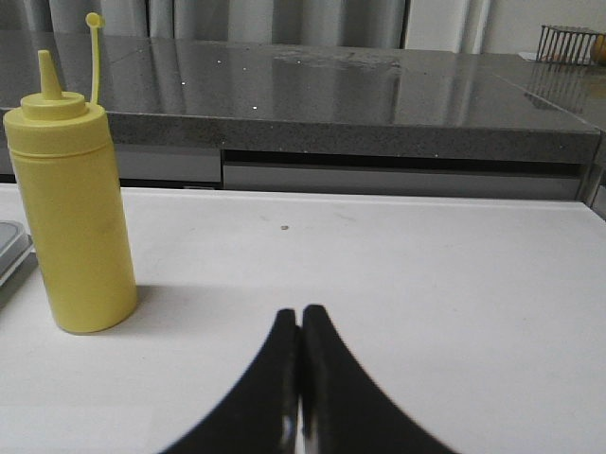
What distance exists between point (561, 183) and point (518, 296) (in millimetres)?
249

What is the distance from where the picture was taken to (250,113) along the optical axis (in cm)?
56.5

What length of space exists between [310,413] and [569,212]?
0.585 metres

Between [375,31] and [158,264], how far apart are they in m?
0.872

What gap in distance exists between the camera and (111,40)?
3.331ft

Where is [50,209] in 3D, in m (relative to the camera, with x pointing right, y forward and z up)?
(-0.160, 0.301, 0.004)

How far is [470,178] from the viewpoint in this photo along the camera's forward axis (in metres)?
0.592

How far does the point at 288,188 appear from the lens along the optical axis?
0.600m

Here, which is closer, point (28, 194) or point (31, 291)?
point (28, 194)

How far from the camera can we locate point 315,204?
22.31 inches

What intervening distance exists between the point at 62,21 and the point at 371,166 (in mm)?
883

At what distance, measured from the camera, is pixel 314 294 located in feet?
1.352

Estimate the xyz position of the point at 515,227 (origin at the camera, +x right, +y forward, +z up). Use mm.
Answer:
(245, 533, -13)

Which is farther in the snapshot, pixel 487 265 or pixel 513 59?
pixel 513 59

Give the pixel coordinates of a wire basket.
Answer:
(568, 43)

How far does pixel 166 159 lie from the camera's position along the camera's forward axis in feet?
1.908

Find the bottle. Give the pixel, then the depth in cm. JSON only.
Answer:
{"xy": [75, 202], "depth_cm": 30.3}

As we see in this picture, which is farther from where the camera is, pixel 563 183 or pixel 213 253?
pixel 563 183

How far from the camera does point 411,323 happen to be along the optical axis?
1.255 ft
